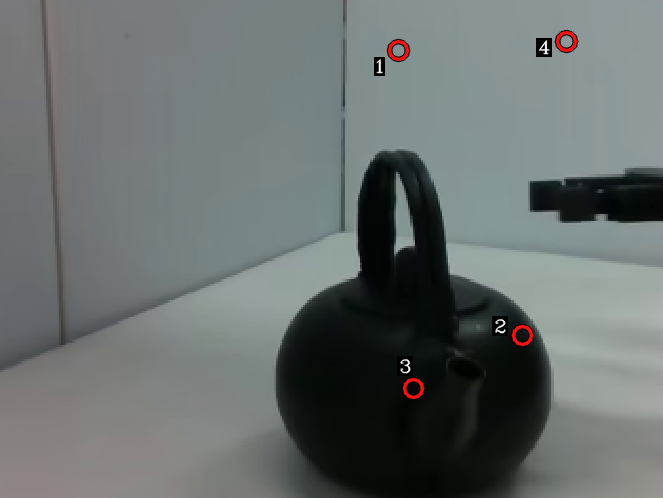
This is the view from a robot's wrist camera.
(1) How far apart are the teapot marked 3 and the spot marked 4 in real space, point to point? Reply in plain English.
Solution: approx 21.7 in
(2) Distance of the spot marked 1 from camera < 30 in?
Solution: no
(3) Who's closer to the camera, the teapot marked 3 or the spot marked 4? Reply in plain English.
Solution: The teapot marked 3 is in front.
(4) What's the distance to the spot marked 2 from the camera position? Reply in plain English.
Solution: About 15.9 in.
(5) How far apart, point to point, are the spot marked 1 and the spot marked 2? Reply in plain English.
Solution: I get 22.0 in.
